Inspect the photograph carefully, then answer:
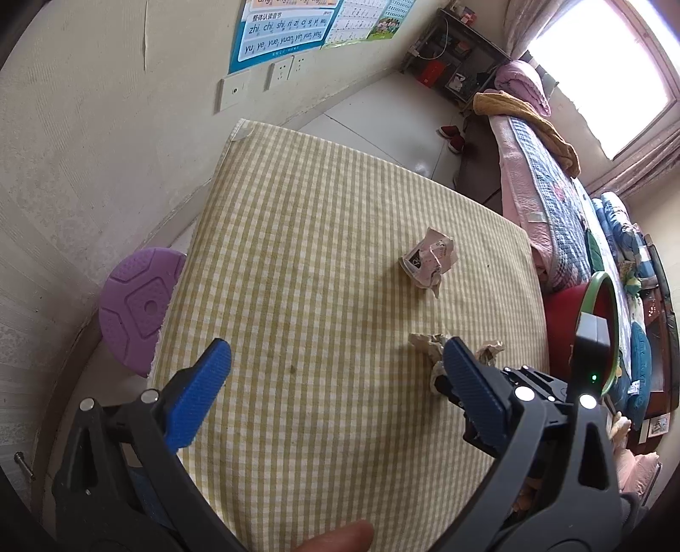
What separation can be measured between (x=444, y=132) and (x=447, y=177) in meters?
0.44

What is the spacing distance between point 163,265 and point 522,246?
663 mm

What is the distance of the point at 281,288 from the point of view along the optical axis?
8.66 inches

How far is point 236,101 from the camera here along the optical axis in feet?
1.61

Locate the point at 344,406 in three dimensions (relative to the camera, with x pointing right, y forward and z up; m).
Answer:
(0.005, 0.200, -0.120)

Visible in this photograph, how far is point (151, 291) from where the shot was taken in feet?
1.19

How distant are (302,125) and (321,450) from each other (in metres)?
1.09

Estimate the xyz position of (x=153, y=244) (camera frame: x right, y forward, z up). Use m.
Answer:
(-0.465, 0.539, 0.056)

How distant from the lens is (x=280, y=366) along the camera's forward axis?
0.20m

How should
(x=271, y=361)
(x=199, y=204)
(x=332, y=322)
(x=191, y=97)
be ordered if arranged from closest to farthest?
(x=271, y=361) → (x=332, y=322) → (x=191, y=97) → (x=199, y=204)

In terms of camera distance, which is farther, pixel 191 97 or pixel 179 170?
pixel 179 170

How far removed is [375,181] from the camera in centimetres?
31.9

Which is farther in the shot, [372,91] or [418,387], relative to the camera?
[372,91]

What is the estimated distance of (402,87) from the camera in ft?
5.09

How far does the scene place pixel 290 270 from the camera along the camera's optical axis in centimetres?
22.9

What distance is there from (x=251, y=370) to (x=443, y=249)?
0.22 m

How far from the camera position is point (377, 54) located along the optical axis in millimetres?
1074
